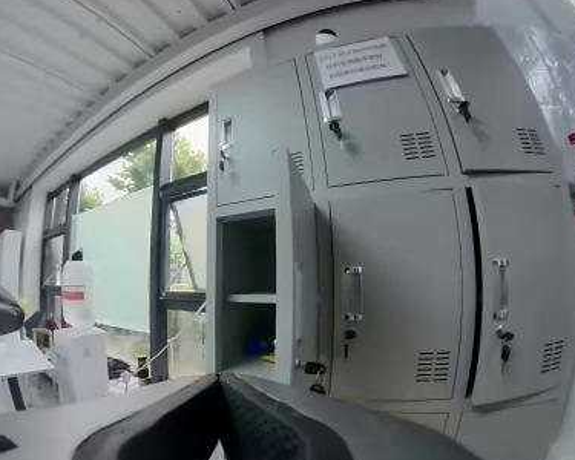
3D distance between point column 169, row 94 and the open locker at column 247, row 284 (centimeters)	166.6
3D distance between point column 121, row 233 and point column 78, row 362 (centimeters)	119.4
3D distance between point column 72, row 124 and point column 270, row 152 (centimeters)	259.5
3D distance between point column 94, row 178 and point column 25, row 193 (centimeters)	185.9
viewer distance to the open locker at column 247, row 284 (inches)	27.2
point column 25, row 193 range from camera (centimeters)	220.4
